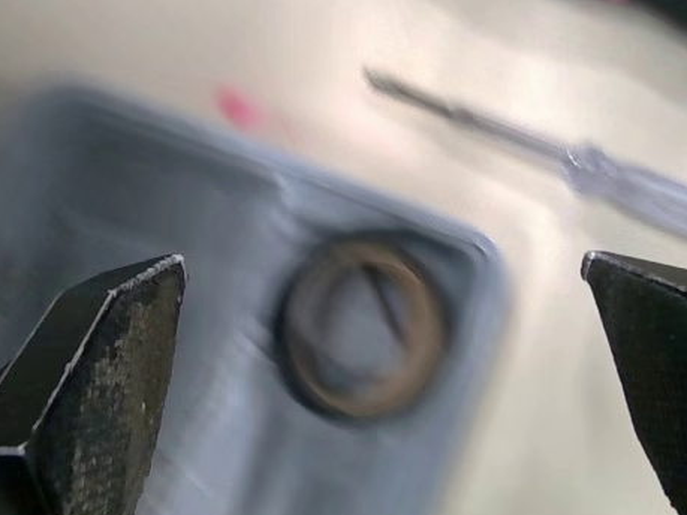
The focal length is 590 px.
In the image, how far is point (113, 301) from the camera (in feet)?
0.232

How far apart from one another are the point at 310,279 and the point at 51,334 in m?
0.086

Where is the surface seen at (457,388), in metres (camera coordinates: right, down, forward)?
(0.029, 0.034, 0.154)

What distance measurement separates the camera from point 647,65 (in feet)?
0.548

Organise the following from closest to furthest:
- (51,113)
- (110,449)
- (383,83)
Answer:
(110,449) → (51,113) → (383,83)

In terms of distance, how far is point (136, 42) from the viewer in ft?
0.476

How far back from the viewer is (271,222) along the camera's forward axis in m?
0.145

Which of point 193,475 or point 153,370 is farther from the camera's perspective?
point 193,475

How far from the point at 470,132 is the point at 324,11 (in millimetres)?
51

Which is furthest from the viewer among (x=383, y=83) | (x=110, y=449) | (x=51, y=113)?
(x=383, y=83)

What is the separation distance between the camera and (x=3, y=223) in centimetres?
12.7

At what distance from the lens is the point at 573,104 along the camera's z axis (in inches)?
6.49

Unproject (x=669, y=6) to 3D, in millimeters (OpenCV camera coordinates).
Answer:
(87, -67, 156)

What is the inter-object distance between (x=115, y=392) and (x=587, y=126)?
0.145 metres

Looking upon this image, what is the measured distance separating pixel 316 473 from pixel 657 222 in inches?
4.65

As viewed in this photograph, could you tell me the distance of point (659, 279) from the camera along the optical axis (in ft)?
0.264

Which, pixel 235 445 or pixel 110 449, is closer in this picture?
pixel 110 449

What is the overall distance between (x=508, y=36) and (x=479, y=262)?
6.3cm

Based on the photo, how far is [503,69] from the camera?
0.161 meters

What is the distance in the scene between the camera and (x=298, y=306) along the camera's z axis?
147 millimetres

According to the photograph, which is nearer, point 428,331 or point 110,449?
point 110,449

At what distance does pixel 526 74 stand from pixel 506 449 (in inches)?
4.09

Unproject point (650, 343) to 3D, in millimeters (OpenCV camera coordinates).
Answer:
(42, 12, 82)
